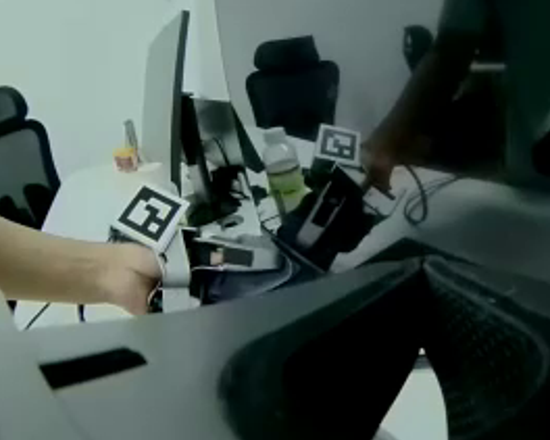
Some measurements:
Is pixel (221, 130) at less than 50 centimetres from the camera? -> No
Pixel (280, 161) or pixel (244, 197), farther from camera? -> Pixel (244, 197)
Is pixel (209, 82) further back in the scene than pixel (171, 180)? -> Yes
